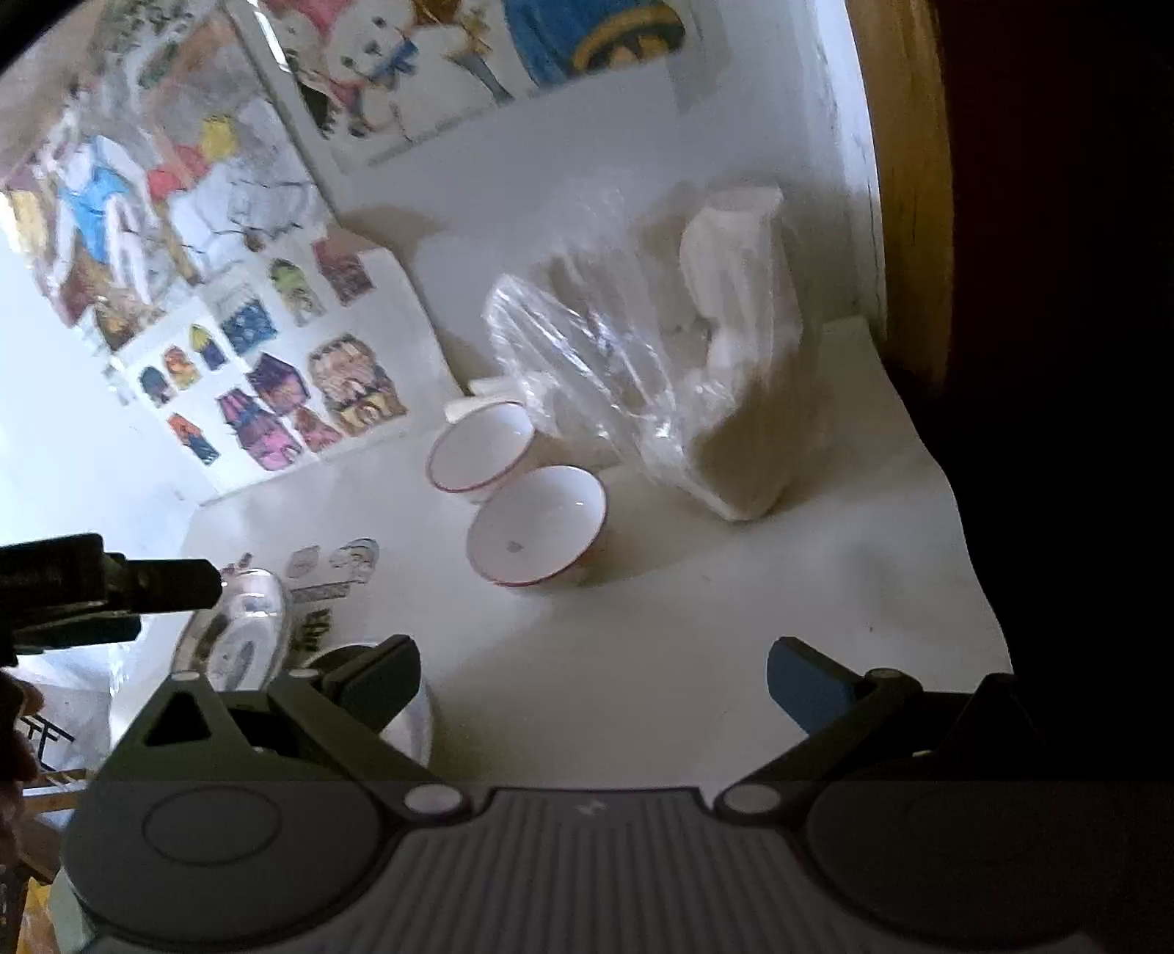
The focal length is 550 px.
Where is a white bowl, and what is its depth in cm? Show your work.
Pixel: (536, 531)
Opposite edges: (536, 470), (536, 585)
Apparent span = 585 - 470 = 115 px
Physical span ≈ 7.6 cm
Depth = focal length * physical span / apparent span = 550 * 7.6 / 115 = 36.3 cm
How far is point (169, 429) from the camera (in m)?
0.497
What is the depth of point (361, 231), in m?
0.358
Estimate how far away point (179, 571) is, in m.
0.152
